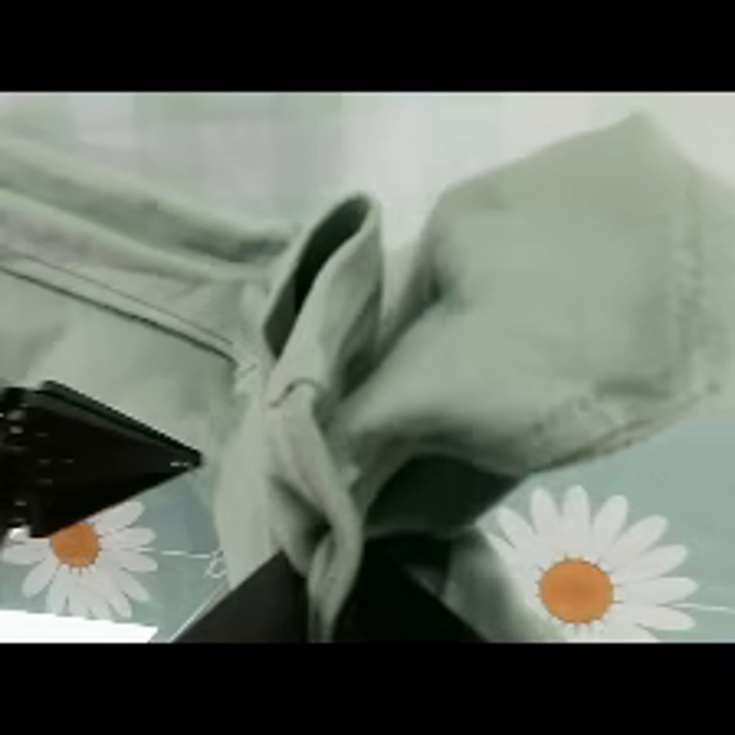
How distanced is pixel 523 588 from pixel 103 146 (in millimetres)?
347

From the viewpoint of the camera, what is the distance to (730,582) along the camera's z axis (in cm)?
39.4

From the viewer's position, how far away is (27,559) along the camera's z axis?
1.683ft

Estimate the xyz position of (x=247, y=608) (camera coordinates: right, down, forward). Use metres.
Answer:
(-0.014, 0.038, 0.144)

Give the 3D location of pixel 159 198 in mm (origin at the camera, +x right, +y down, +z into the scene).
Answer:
(-89, -118, 422)

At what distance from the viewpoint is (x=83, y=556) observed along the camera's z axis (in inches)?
19.69

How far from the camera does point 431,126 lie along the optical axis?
383mm

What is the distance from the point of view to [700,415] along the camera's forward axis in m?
0.381

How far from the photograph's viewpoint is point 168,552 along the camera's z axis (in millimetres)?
479

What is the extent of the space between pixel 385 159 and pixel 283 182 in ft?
0.186

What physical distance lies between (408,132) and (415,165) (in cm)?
1.7

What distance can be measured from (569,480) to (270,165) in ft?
0.770

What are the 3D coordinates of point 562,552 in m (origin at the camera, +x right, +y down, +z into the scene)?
(0.134, 0.079, 0.413)

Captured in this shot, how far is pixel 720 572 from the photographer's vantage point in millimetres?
394

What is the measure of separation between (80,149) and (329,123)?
5.85 inches

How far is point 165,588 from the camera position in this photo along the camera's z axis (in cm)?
48.6

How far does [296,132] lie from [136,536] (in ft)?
0.873

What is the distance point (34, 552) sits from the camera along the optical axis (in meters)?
0.511
